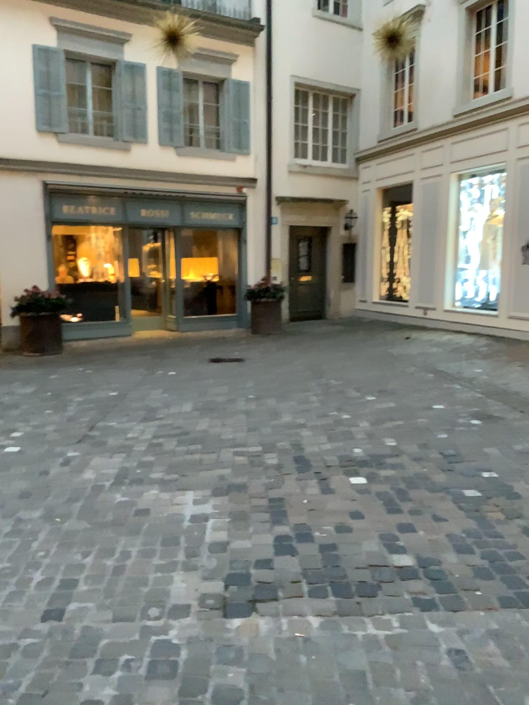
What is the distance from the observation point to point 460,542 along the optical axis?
280 centimetres

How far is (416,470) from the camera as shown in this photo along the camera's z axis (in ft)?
12.1

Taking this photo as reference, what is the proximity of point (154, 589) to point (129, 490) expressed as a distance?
3.48 ft

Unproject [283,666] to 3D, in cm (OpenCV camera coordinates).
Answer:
(7, 108, 197)

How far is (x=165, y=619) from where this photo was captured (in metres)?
2.22

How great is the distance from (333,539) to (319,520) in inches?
8.4

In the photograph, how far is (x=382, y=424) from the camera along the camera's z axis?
465cm

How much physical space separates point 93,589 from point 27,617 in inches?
10.5

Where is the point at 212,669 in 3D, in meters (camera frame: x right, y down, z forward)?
(-0.17, 1.08, 1.95)

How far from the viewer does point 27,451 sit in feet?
13.5

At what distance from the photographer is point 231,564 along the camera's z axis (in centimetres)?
262

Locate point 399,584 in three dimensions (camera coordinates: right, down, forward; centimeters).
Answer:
(57, 100, 246)

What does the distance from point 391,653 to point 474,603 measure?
495 millimetres

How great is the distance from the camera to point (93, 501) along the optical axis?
327 centimetres

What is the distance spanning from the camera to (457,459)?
3840mm

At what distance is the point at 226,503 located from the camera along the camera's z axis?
324 centimetres
